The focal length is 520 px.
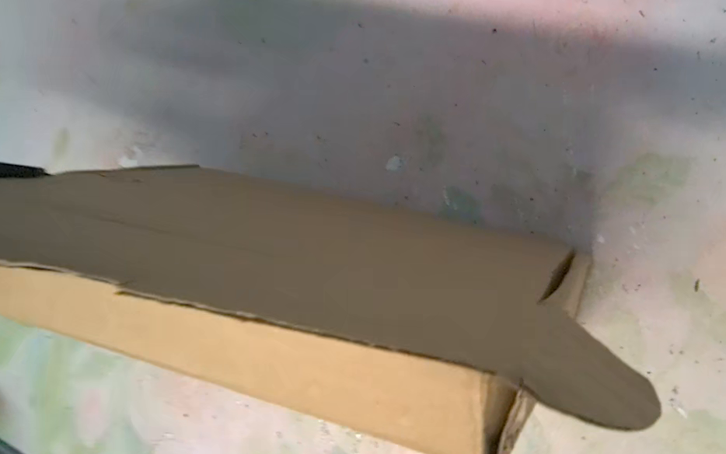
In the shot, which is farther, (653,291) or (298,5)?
(298,5)

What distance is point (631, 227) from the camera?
0.282m

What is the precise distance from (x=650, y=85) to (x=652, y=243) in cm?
8.9

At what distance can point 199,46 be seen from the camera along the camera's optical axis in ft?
1.536

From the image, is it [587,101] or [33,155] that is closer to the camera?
[587,101]

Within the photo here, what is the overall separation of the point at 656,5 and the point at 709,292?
163 mm

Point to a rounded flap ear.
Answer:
(606, 389)

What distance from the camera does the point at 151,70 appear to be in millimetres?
494

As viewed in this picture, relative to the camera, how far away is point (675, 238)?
26.9 centimetres

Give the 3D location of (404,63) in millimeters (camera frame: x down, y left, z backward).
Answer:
(-106, -32, -370)

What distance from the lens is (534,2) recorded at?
1.066ft

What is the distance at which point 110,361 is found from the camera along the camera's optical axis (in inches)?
19.13

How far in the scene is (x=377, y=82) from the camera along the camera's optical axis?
38.0 cm

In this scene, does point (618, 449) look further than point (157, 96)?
No

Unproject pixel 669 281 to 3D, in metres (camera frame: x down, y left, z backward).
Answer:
(0.030, -0.174, -0.269)

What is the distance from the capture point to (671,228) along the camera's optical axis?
271 millimetres

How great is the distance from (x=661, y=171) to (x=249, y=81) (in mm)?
311

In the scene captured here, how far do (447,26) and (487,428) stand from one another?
0.272 m
